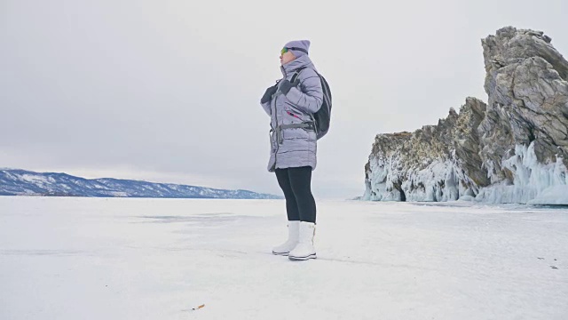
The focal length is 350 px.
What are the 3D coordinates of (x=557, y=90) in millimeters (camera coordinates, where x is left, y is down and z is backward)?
(-15179, -3862, -19234)

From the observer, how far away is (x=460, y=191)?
126 feet

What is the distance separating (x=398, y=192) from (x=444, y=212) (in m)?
46.0

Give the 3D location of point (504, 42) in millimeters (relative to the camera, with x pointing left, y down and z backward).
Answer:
(-15345, -8182, -24141)

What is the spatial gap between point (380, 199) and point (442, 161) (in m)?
17.5

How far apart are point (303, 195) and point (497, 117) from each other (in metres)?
28.6

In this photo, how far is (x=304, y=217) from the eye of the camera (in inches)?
121

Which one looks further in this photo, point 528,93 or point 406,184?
point 406,184

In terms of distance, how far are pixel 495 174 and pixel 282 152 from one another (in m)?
31.3

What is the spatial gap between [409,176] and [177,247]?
169 ft

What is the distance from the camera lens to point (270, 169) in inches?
135

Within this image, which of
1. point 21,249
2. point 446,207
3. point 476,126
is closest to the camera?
point 21,249

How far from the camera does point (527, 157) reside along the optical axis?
22.8 m

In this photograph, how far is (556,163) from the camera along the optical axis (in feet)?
67.5

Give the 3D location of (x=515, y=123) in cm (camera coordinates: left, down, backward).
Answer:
(-1521, -242, -2283)

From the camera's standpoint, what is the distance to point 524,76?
20406mm

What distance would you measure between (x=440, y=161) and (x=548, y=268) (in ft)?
150

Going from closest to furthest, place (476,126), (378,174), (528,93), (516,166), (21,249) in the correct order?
1. (21,249)
2. (528,93)
3. (516,166)
4. (476,126)
5. (378,174)

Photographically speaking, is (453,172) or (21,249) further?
(453,172)

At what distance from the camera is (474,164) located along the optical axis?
34312 millimetres

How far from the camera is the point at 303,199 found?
313cm

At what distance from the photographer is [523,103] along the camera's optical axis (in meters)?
21.1

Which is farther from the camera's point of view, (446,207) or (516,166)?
(516,166)
